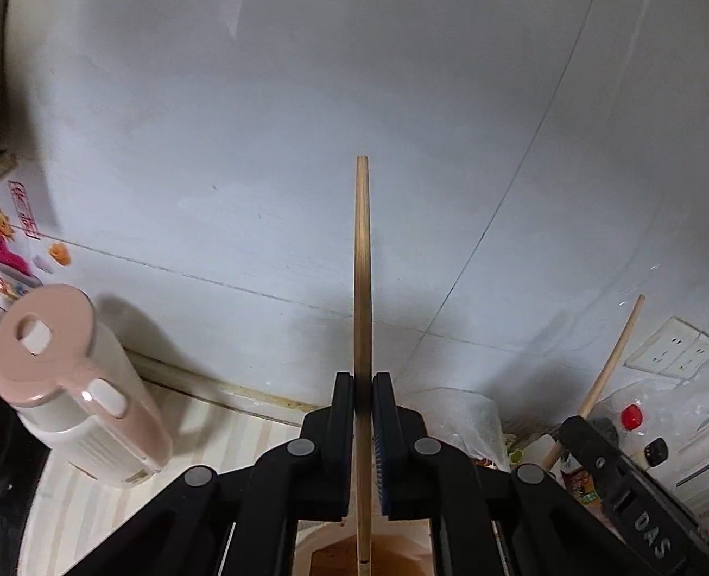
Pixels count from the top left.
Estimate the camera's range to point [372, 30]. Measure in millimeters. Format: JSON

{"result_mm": 119}

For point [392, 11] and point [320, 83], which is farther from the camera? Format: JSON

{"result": "point [320, 83]"}

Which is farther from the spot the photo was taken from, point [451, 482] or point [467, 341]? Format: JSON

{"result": "point [467, 341]"}

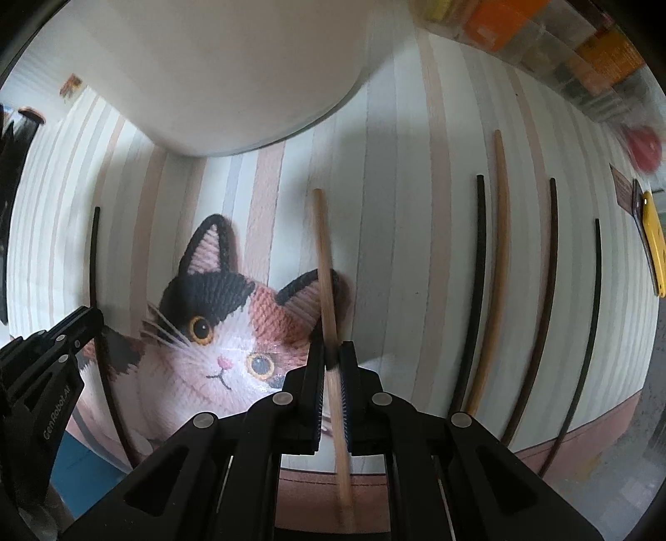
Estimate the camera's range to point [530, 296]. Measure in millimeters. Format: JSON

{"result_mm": 139}

